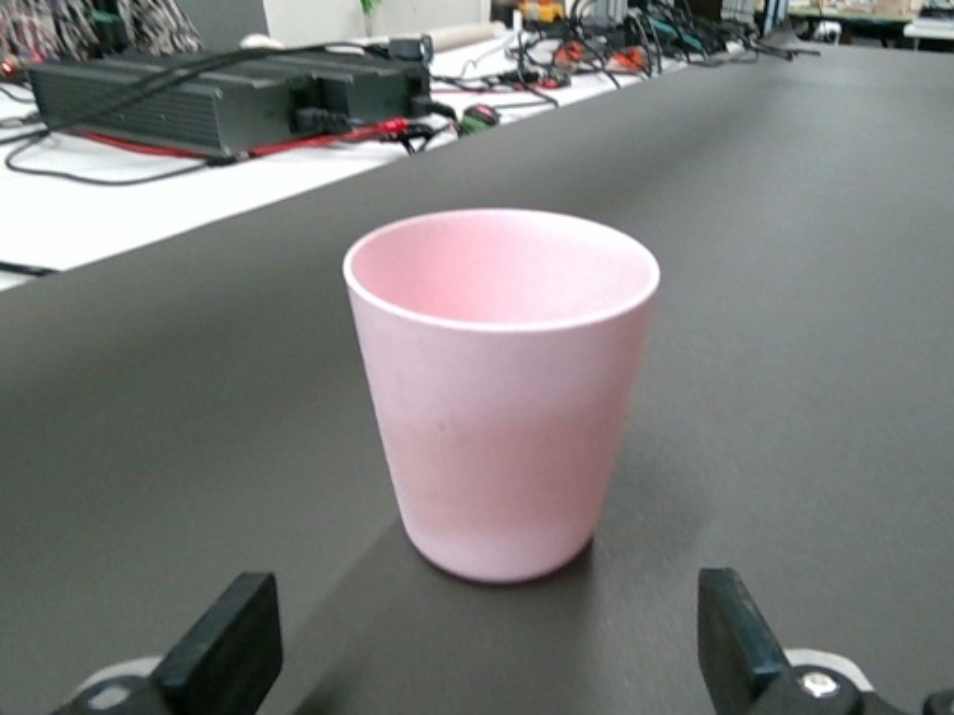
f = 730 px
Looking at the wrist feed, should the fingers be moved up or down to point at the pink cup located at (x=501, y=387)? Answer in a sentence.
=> Move the hand up.
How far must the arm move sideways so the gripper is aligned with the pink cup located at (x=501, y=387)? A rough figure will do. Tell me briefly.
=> From here, 3 mm right.
